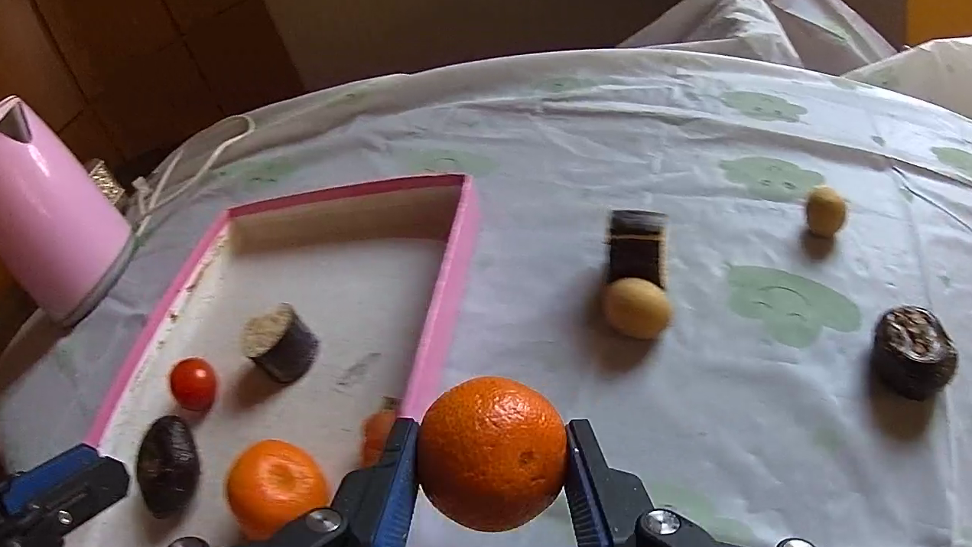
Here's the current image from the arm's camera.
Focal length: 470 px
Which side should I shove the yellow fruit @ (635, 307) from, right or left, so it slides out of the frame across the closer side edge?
Left.
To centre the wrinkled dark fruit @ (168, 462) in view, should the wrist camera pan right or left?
Left.
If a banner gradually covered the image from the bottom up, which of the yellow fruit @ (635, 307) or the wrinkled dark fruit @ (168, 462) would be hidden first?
The wrinkled dark fruit.
